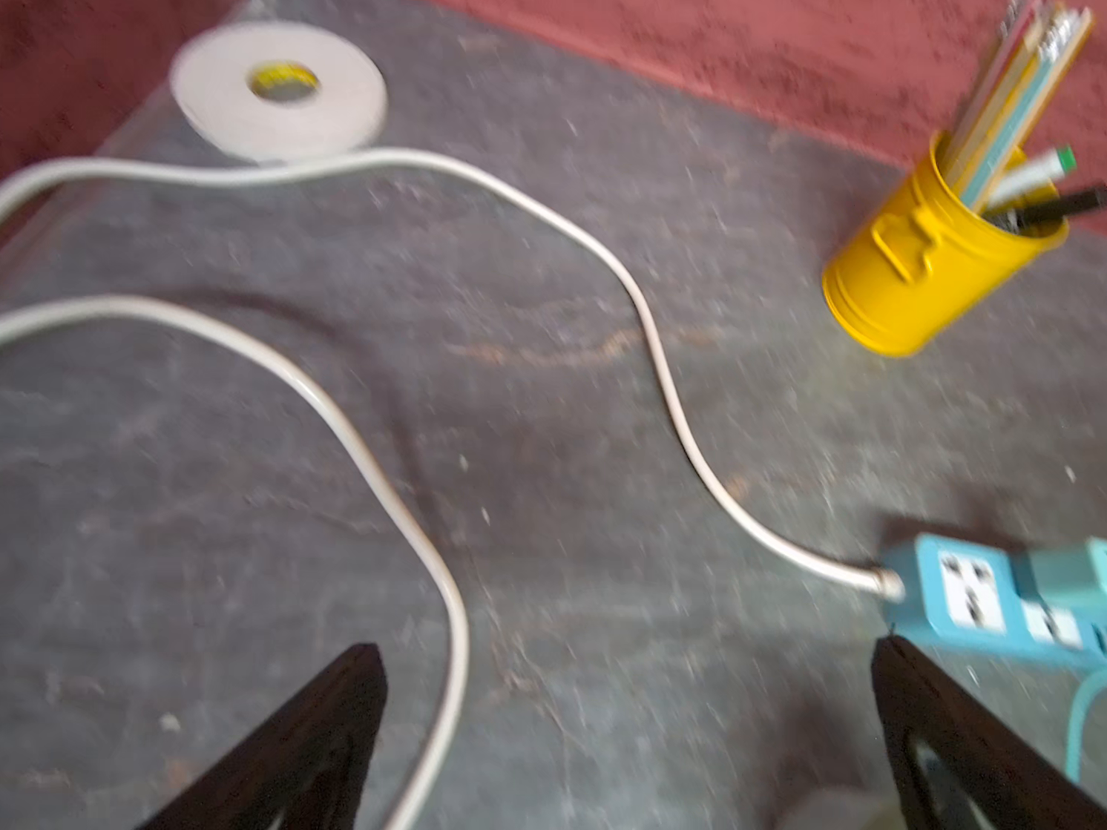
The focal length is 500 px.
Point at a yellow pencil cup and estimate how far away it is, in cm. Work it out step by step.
Position in the image: (926, 259)
Edges: (878, 211), (981, 298)
Size in pixels = sqrt((981 - 878)**2 + (298 - 211)**2) = 135 px
Physical size ~ 8.5 cm
Depth = focal length * physical size / size in pixels = 500 * 8.5 / 135 = 31.5 cm
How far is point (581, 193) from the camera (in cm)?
37.5
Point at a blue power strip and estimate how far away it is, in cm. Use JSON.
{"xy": [966, 609], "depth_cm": 26.6}
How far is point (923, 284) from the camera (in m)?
0.32
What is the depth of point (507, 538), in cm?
25.5
